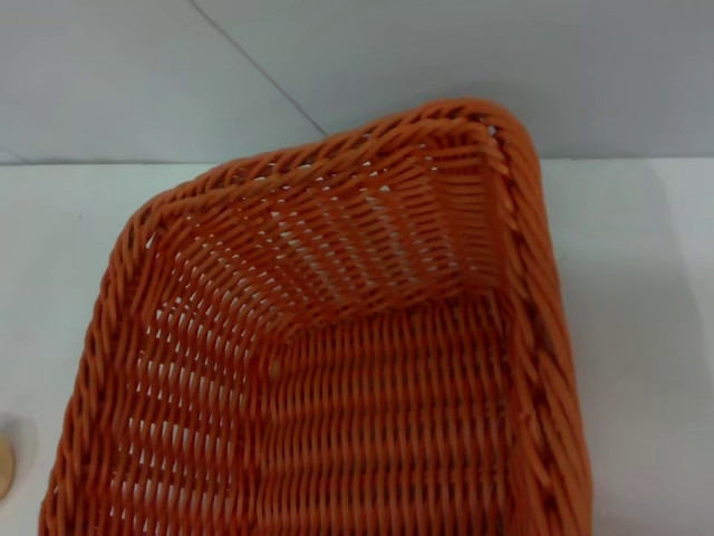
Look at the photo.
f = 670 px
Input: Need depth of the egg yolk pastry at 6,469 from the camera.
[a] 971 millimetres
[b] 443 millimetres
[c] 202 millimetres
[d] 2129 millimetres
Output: [b]
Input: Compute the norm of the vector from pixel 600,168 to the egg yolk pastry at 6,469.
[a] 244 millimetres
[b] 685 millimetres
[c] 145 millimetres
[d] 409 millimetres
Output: [d]
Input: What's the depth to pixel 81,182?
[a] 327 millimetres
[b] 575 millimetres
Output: [b]
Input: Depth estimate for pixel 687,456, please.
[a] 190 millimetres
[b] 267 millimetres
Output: [b]
